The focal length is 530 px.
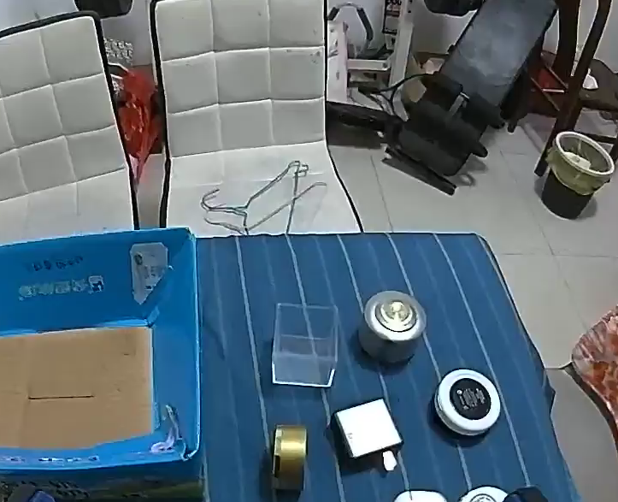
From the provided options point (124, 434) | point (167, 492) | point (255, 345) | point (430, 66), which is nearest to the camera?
point (167, 492)

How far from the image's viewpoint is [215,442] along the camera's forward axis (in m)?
0.501

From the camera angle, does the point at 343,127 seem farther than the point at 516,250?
Yes

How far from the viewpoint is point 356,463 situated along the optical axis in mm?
498

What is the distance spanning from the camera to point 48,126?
3.688 feet

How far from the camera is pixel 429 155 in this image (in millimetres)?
1881

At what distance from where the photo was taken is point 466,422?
0.512 metres

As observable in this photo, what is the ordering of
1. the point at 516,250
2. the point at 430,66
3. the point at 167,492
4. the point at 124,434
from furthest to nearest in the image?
the point at 430,66 > the point at 516,250 > the point at 124,434 > the point at 167,492

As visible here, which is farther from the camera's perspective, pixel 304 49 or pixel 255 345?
pixel 304 49

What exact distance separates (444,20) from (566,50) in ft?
2.030

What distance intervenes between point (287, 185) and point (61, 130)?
0.557 meters

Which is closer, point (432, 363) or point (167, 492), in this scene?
point (167, 492)

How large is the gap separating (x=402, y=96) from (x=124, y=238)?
6.140 ft

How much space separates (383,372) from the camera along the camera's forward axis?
22.55 inches

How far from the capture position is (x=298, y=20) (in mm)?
1139

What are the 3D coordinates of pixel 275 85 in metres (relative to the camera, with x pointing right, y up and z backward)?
(-0.075, 0.403, -1.231)

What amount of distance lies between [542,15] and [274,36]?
118.7 cm

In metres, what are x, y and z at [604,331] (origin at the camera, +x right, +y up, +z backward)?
(0.546, -0.126, -0.856)

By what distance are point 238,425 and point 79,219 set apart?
2.678ft

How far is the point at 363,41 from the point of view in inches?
88.13

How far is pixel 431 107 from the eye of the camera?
6.027ft

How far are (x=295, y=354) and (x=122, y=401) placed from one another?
19.7 cm

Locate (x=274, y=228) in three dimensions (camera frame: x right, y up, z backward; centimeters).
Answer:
(-7.2, 4.8, -113.0)
